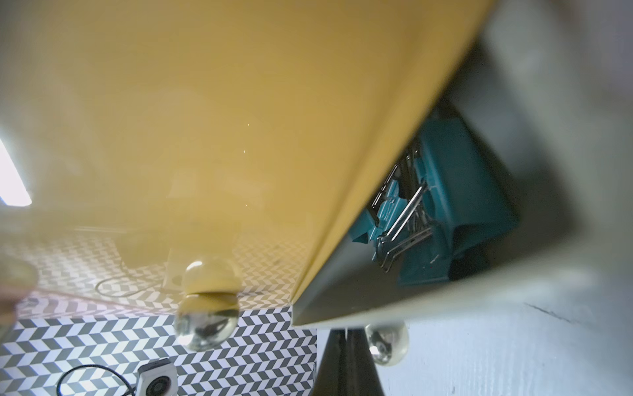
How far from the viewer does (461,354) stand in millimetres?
127

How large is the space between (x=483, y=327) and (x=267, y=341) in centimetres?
63.3

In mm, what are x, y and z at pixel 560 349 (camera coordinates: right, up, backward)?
(89, -51, -84)

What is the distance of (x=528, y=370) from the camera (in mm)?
94

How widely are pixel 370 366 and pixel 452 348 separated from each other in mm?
97

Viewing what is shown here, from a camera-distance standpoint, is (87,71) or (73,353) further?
(73,353)

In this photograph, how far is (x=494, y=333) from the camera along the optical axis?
0.109 meters

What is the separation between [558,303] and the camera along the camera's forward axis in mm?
86

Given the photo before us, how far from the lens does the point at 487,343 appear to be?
112 mm

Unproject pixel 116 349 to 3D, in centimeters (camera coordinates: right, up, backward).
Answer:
(-49.6, -31.5, -51.8)

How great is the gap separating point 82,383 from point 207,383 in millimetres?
259

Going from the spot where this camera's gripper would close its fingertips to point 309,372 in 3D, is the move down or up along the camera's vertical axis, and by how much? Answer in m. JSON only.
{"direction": "down", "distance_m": 0.407}

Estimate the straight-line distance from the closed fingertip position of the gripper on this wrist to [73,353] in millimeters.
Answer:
745

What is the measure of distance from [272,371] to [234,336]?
0.145m

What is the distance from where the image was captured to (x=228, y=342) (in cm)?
58.9

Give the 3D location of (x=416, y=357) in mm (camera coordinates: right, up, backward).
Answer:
(66, -106, -166)

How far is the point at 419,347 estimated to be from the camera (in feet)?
0.534

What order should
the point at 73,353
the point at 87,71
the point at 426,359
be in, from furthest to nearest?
the point at 73,353, the point at 426,359, the point at 87,71

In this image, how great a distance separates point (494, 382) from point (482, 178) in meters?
0.097

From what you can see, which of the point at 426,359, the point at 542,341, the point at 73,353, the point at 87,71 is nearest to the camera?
the point at 87,71

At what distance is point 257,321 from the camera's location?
1.998 feet

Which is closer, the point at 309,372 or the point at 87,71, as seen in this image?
the point at 87,71

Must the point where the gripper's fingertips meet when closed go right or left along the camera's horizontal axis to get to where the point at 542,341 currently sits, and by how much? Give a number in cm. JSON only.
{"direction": "right", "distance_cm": 8.2}

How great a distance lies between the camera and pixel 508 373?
10.2 cm

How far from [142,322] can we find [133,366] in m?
0.095

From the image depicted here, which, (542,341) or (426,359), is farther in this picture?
(426,359)

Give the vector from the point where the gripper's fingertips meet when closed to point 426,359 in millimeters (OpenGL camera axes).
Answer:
(64, -50, -61)
